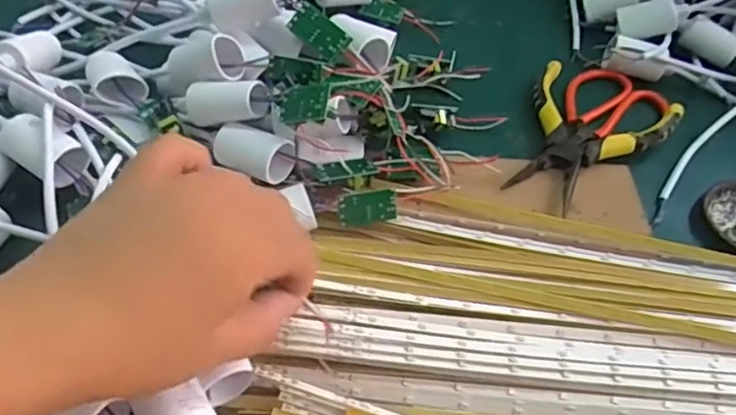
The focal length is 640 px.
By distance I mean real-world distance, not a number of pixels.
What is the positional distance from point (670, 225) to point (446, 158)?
0.15m

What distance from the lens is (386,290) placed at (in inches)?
13.05

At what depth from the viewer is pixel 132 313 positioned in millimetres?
213

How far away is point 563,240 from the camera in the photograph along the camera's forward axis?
394 millimetres

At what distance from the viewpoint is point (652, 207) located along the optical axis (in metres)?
0.42

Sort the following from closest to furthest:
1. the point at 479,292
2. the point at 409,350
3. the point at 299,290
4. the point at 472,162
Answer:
the point at 299,290 < the point at 409,350 < the point at 479,292 < the point at 472,162

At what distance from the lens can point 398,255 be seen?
361 mm

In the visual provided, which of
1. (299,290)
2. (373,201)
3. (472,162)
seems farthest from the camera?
(472,162)

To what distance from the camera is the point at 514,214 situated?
1.344 ft

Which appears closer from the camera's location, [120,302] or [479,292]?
[120,302]

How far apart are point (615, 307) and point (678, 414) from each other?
2.38 inches

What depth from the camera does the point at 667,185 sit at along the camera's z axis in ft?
1.43

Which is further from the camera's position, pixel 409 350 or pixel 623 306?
pixel 623 306

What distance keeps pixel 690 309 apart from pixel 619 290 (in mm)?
39

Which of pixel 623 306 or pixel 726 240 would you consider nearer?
pixel 623 306

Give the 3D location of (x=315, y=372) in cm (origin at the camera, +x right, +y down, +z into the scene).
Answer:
(-2.5, 7.9, 30.6)

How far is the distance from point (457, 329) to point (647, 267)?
0.451 feet

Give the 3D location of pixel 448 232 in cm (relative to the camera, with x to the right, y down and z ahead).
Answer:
(4.9, 1.5, 38.7)

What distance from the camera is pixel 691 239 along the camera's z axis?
40.6 cm

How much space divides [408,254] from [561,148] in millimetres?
148

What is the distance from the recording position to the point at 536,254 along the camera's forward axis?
1.239 feet

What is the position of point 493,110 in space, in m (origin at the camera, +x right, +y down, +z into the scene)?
(0.094, -0.073, 0.477)

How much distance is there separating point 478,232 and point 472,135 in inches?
3.80
